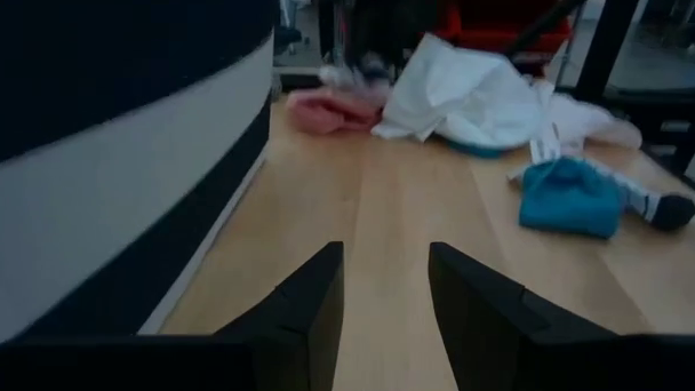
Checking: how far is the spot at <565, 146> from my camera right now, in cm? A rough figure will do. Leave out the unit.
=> 51
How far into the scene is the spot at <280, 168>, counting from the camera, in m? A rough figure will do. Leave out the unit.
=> 0.45
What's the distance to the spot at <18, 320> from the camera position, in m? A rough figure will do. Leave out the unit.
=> 0.14
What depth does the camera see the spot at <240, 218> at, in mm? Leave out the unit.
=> 365
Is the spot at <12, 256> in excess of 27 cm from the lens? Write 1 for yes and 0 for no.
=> 0
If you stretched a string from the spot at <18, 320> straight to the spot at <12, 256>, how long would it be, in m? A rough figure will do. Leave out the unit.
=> 0.03
